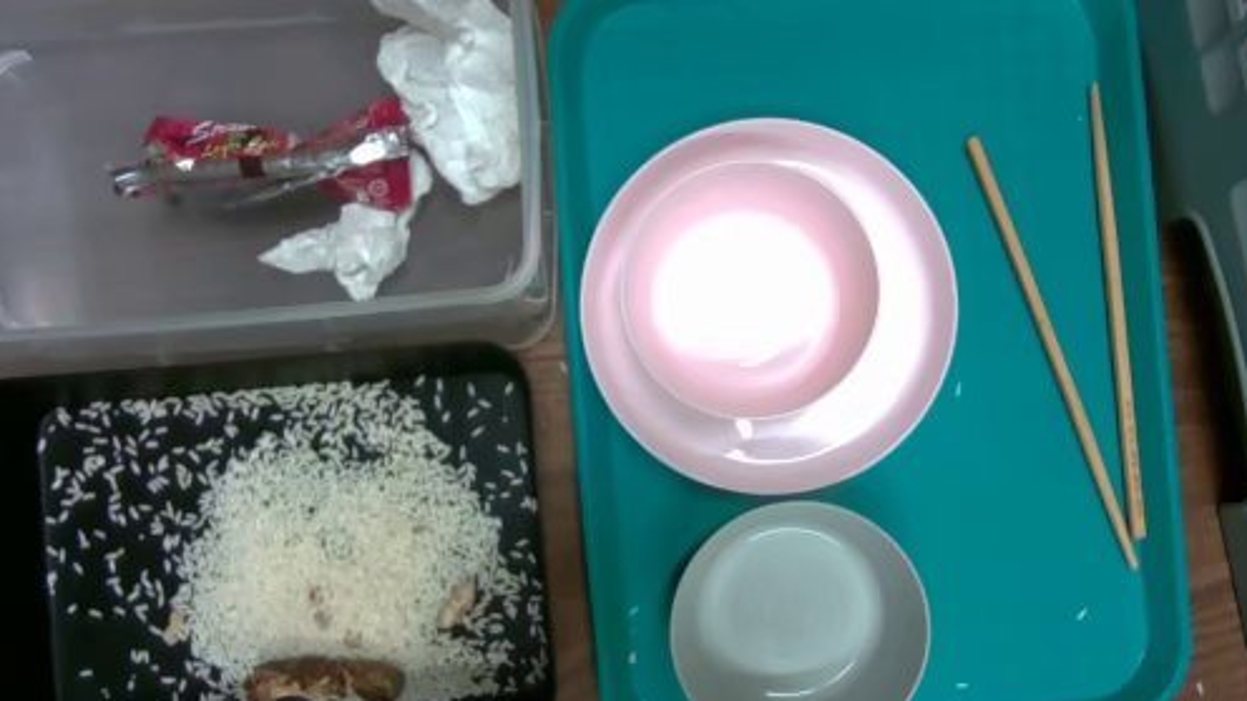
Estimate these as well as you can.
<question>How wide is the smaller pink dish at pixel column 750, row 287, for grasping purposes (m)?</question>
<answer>0.118 m</answer>
